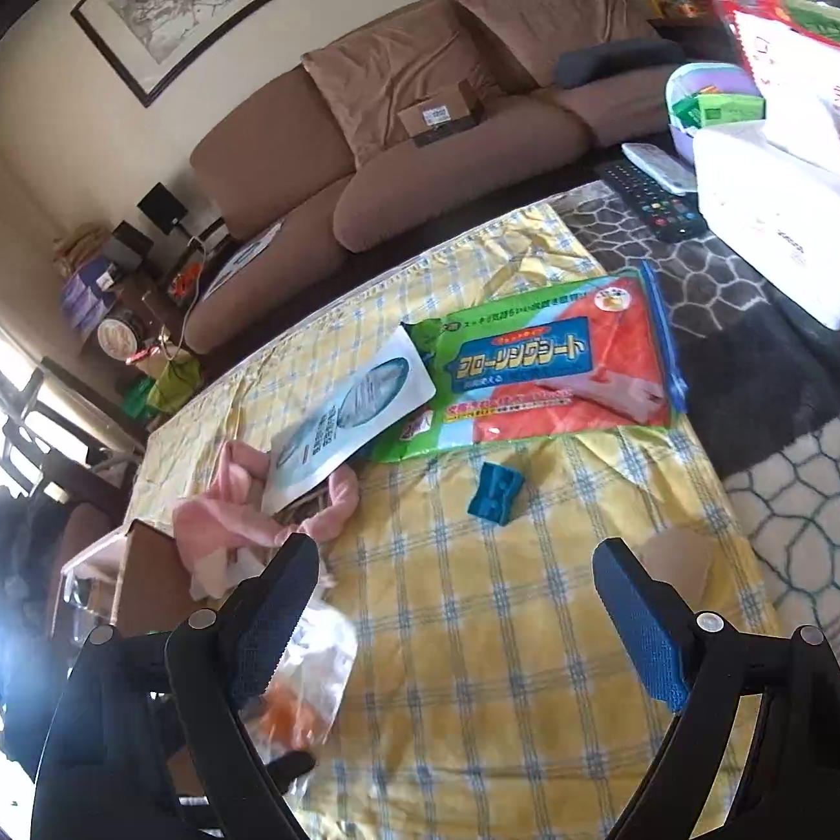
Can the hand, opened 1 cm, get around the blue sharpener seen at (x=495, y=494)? no
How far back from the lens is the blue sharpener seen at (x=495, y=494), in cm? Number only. 21.9
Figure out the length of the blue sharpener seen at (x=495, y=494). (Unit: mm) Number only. 33
